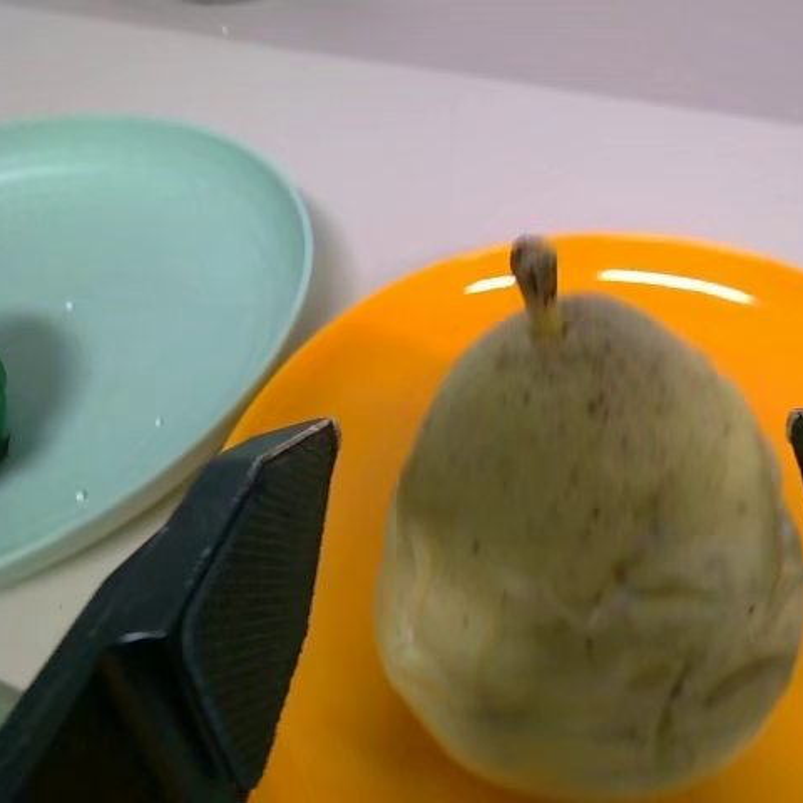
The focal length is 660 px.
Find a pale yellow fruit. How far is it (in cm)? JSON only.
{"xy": [598, 534], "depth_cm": 8.5}
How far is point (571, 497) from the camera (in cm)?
8.6
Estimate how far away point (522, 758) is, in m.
0.092
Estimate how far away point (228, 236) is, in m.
0.222
